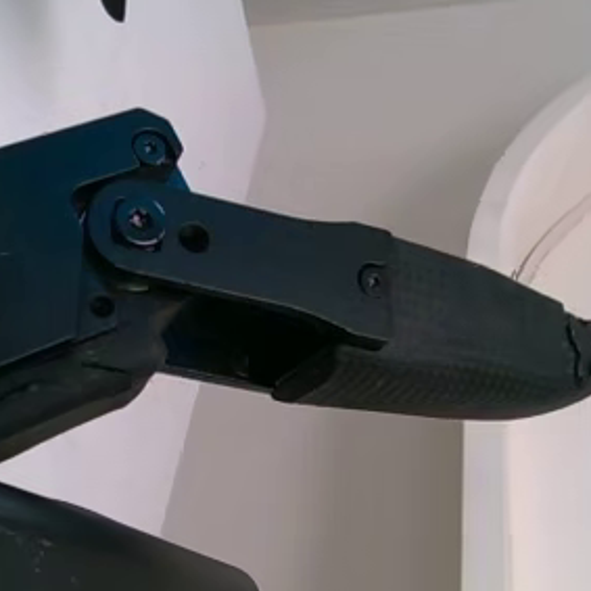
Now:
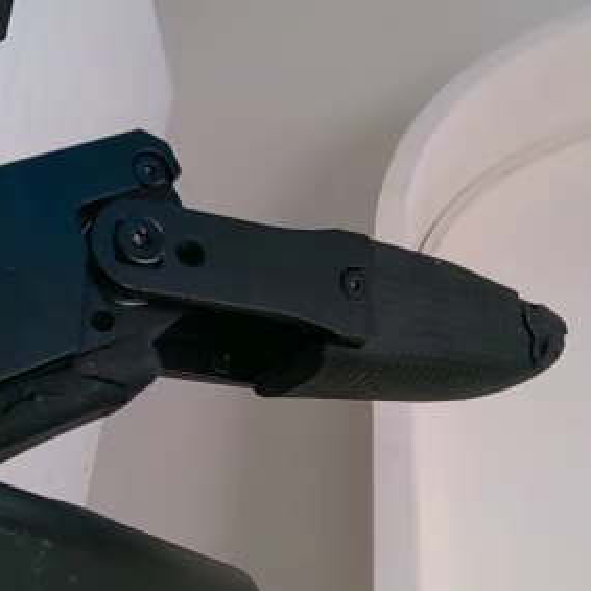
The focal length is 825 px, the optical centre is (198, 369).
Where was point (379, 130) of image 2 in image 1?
[476, 154]
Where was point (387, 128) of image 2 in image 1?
[485, 152]
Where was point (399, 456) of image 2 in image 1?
[488, 476]
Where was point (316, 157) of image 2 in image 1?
[411, 181]
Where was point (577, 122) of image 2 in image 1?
out of view
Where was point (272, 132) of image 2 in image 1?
[367, 157]
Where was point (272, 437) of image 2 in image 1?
[358, 458]
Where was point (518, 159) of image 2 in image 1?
out of view
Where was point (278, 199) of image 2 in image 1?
[371, 222]
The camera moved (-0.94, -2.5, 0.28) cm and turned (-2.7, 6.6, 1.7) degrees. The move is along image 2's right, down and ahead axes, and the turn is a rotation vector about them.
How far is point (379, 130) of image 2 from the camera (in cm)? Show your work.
Same point in image 1: (476, 154)
Lens distortion: small
Corrected for the turn = (476, 154) rotated by (2.7, -6.6, -1.7) degrees = (370, 113)
Parallax in y = 113 - 130 = -17 px
Pixels from centre = 113 - 369 = -256 px
Depth = (focal length * move down - pixels from centre * move ahead) / parallax = (825 * (-2.5) - (-256) * 0.28) / (-17) = (-2062.5 - (-71.68)) / (-17) = -1990.82 / (-17) = 117.1 cm
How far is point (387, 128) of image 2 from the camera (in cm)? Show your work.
Same point in image 1: (485, 152)
Lens distortion: small
Corrected for the turn = (485, 152) rotated by (2.7, -6.6, -1.7) degrees = (378, 111)
Parallax in y = 111 - 128 = -17 px
Pixels from centre = 111 - 369 = -258 px
Depth = (focal length * move down - pixels from centre * move ahead) / parallax = (825 * (-2.5) - (-258) * 0.28) / (-17) = (-2062.5 - (-72.24)) / (-17) = -1990.26 / (-17) = 117.1 cm
